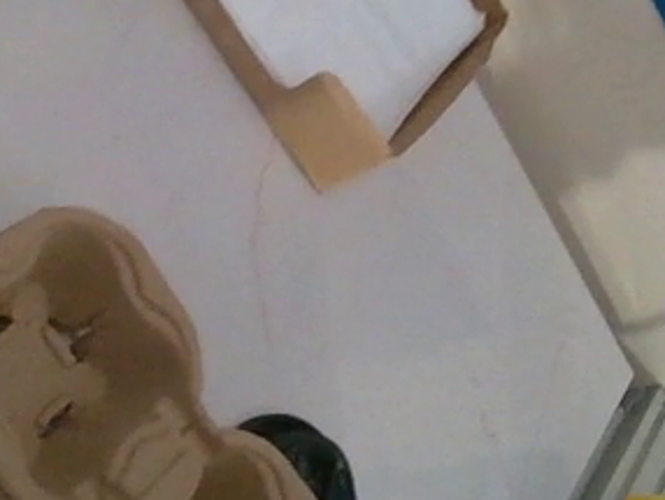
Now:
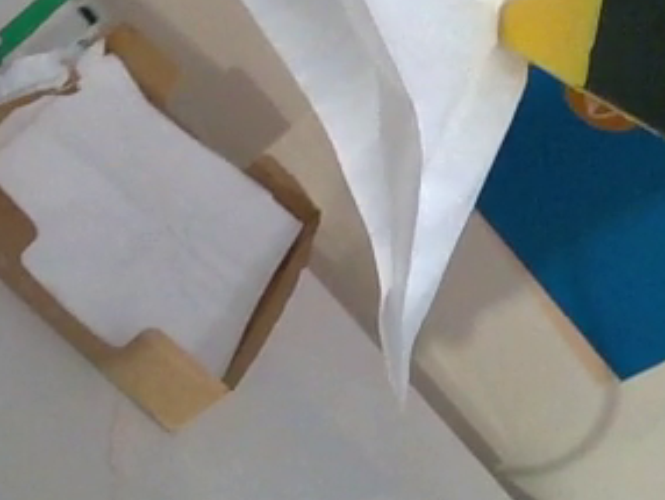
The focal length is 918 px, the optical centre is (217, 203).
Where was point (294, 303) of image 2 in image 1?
[455, 107]
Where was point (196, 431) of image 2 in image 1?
[342, 198]
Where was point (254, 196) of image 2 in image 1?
out of view
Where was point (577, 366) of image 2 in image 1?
out of view
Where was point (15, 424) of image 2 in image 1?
[173, 136]
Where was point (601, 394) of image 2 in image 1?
out of view
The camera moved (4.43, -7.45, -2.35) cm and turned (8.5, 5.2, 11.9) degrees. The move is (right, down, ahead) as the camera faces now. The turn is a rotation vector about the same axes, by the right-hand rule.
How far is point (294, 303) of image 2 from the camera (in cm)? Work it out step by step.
In image 1: (455, 107)
Lens distortion: small
With the camera's turn undone = (455, 107) rotated by (-8.5, -5.2, -11.9) degrees = (357, 206)
Disparity in y = 206 − 303 = -97 px
Pixels from centre = 206 − 203 = 3 px
Depth = (focal length × move down − pixels from centre × move ahead) / disparity = (918 × (-7.45) − 3 × (-2.35)) / (-97) = (-6839.1 − (-7.05)) / (-97) = -6832.05 / (-97) = 70.4 cm
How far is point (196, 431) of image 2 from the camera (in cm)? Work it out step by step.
In image 1: (342, 198)
Lens distortion: small
With the camera's turn undone = (342, 198) rotated by (-8.5, -5.2, -11.9) degrees = (270, 316)
Disparity in y = 316 − 431 = -115 px
Pixels from centre = 316 − 203 = 113 px
Depth = (focal length × move down − pixels from centre × move ahead) / disparity = (918 × (-7.45) − 113 × (-2.35)) / (-115) = (-6839.1 − (-265.55)) / (-115) = -6573.55 / (-115) = 57.2 cm
